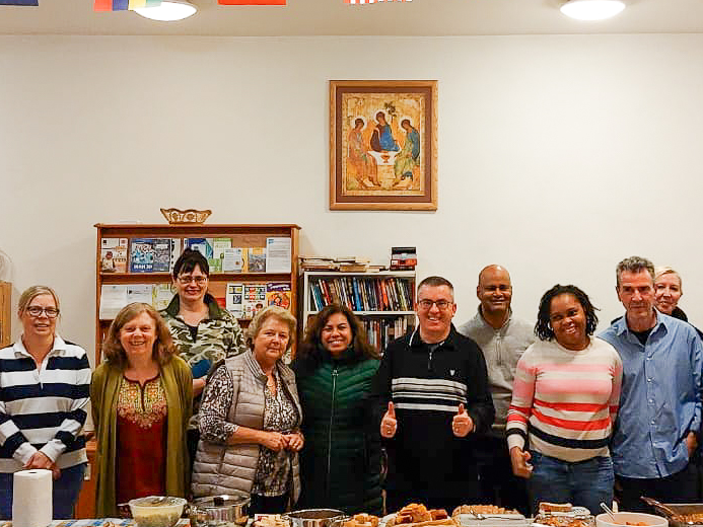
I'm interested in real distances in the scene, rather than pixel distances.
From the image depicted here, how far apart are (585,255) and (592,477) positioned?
99.5 inches

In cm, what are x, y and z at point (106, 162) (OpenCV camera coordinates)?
(-149, -62, 641)

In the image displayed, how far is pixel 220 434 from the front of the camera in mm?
3971

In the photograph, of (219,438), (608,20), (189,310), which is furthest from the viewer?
(608,20)

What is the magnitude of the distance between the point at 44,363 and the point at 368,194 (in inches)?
101

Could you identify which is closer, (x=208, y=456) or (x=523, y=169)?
(x=208, y=456)

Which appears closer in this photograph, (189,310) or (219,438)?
(219,438)

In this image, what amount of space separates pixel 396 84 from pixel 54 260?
2.32 m

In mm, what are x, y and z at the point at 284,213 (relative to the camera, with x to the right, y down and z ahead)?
(-403, -307, 6348)

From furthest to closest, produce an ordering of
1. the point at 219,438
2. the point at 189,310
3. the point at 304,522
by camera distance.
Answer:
the point at 189,310 > the point at 219,438 > the point at 304,522

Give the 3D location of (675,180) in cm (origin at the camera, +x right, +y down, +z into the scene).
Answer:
(196, -50, 622)

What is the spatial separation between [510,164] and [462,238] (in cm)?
54

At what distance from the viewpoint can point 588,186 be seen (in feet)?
20.5

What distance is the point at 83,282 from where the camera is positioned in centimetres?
637

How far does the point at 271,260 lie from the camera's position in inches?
236

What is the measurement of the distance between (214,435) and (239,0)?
5.29 feet

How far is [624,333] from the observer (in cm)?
422

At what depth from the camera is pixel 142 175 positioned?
21.0 feet

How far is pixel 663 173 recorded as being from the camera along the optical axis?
6.22m

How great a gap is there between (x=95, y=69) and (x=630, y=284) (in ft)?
12.2

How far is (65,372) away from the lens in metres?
4.28

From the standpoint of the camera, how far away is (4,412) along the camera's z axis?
13.9 ft
